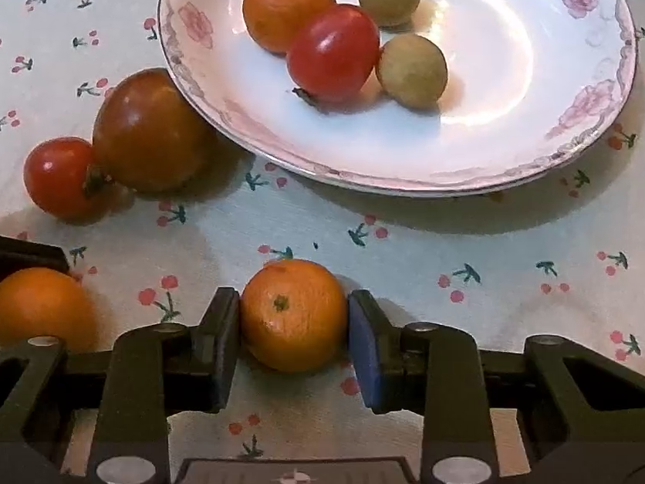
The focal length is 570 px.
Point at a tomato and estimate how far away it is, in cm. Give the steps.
Location: (330, 62)
Edges: (303, 91), (369, 17)
Apparent span = √((369 - 303)² + (91 - 17)²) = 99 px
Real span ≈ 3.5 cm
Distance from the camera = focal length · real span / apparent span = 570 · 3.5 / 99 = 20.2 cm
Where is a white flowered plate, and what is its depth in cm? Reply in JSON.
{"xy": [527, 16], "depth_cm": 22.7}
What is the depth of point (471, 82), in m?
0.213
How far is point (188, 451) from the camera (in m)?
0.149
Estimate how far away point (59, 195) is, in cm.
18.4
